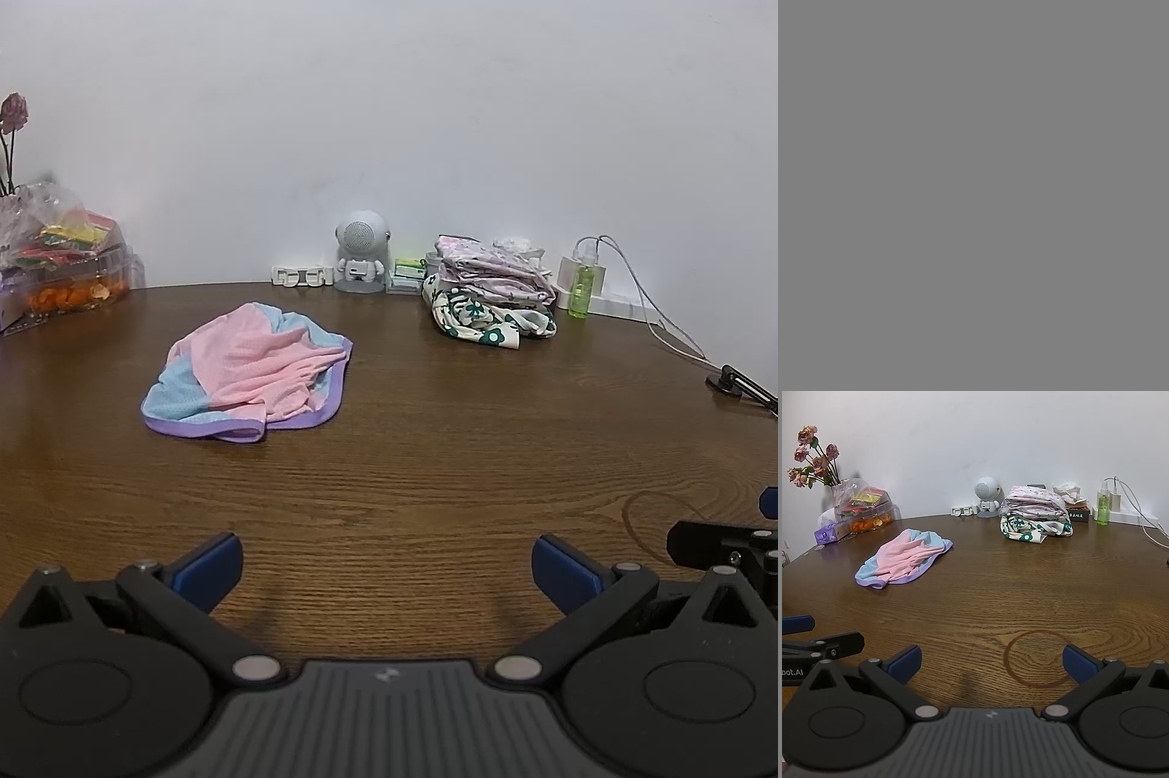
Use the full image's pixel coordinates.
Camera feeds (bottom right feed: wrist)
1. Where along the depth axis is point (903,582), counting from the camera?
It's roughly 38.6 cm from the lens.
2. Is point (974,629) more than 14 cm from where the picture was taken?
yes
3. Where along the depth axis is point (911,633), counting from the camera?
About 27.0 cm from the camera.
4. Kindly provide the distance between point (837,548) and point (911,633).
About 63.8 cm, straight-line.
